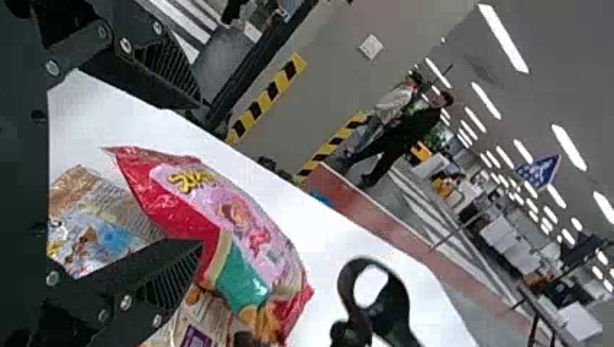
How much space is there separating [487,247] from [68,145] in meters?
10.491

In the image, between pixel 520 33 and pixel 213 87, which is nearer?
pixel 213 87

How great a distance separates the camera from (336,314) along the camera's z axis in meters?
0.512

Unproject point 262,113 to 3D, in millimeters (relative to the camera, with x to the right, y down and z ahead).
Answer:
(-352, -422, 2259)

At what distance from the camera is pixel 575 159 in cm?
543.7

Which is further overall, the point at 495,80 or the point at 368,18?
the point at 495,80

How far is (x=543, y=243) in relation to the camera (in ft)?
33.376

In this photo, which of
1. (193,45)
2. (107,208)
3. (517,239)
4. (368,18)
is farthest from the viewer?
(517,239)

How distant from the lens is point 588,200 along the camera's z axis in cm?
657.1

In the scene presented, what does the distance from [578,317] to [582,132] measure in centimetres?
364.6

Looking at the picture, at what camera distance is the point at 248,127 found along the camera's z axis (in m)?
2.303

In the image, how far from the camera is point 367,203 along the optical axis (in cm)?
384.0

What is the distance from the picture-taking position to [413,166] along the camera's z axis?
28.352ft

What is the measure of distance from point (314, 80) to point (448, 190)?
8221mm

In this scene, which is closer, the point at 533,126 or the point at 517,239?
the point at 533,126

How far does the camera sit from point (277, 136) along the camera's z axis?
2.386 m

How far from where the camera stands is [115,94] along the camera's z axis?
48.5 centimetres

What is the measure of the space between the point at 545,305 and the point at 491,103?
5.310 m

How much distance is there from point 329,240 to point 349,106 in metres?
1.769

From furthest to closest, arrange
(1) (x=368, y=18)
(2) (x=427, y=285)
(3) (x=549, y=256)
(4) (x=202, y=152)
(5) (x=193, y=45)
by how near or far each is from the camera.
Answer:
(3) (x=549, y=256), (5) (x=193, y=45), (1) (x=368, y=18), (2) (x=427, y=285), (4) (x=202, y=152)

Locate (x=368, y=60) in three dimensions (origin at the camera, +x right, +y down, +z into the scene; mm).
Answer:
(388, -772, 2156)

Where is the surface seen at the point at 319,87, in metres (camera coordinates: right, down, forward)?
(0.052, -0.600, 2.225)

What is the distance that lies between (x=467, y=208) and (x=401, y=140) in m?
5.955
